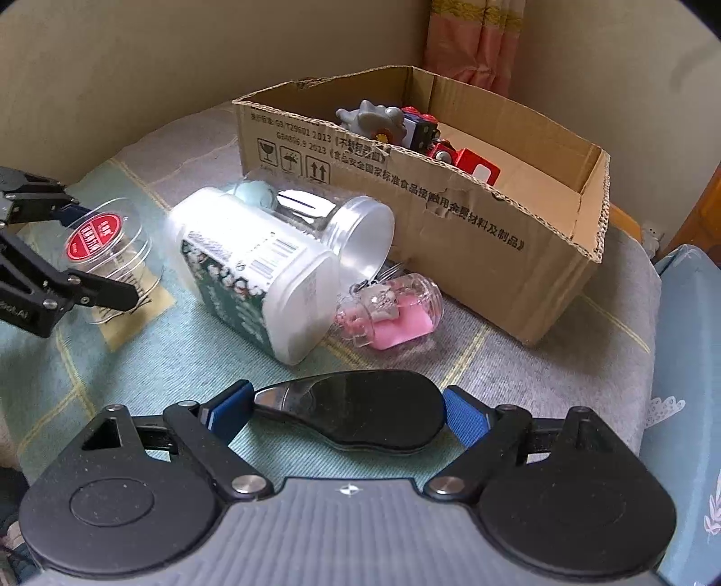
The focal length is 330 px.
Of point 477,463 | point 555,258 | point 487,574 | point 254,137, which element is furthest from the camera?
point 254,137

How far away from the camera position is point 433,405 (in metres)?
0.125

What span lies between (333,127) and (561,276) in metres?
0.141

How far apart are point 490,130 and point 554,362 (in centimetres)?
27.4

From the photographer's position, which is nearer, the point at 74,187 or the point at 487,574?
the point at 487,574

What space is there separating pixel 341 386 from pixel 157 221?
209 millimetres

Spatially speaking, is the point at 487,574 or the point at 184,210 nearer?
the point at 487,574

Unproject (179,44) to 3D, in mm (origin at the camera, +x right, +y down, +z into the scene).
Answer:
(-231, -364, 310)

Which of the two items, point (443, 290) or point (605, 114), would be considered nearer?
point (443, 290)

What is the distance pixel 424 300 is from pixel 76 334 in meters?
0.218

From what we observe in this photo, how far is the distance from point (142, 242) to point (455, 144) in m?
0.316

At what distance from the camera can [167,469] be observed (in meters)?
0.056

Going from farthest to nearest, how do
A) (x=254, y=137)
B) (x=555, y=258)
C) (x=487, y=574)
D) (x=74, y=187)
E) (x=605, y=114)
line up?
(x=605, y=114)
(x=74, y=187)
(x=254, y=137)
(x=555, y=258)
(x=487, y=574)

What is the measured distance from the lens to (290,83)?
0.226 metres

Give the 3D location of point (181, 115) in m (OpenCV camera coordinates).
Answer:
(-0.239, -0.279, 0.382)

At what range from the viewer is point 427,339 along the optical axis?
184mm

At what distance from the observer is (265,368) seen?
168 mm

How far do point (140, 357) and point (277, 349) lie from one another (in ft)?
0.292

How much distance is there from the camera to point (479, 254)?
160mm

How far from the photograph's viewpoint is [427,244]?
0.179 meters

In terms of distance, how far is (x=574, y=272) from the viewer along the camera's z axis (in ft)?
0.418

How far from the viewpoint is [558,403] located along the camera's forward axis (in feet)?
0.530

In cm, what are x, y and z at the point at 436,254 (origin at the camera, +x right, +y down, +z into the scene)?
(4.9, -3.0, 17.9)
